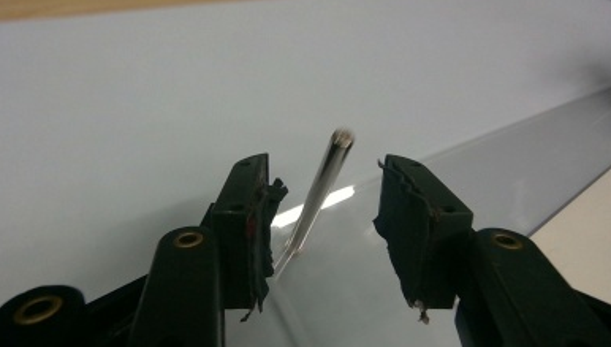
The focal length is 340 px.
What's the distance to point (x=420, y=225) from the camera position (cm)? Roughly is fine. 8 cm
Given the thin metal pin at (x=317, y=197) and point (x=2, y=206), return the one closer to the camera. the thin metal pin at (x=317, y=197)
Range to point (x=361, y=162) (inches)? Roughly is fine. 7 in
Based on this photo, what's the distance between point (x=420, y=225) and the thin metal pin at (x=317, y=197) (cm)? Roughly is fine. 3 cm
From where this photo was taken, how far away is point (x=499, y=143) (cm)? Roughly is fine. 22 cm
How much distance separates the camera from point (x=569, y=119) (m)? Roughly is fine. 0.26 m
